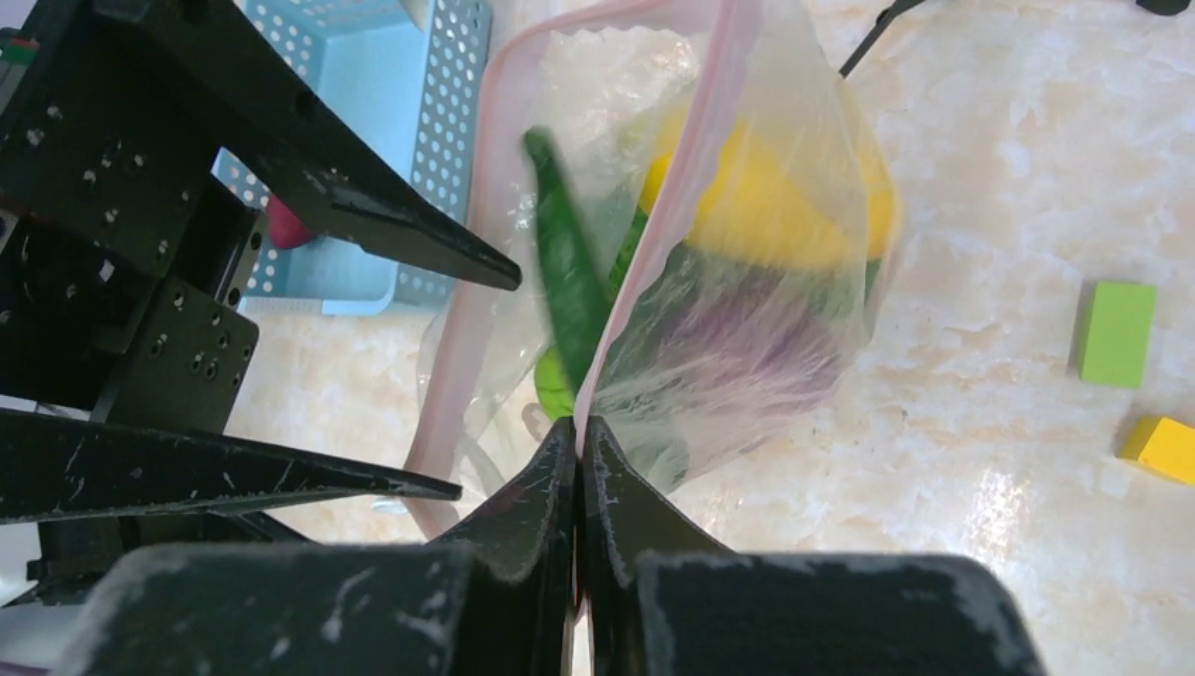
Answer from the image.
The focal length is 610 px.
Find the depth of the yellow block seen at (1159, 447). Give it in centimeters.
Around 29.5 centimeters
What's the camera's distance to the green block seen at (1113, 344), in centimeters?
Around 31.3 centimeters
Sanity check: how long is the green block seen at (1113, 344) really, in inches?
Around 2.1 inches
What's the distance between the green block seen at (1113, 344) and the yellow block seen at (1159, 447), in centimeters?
Around 5.4 centimeters
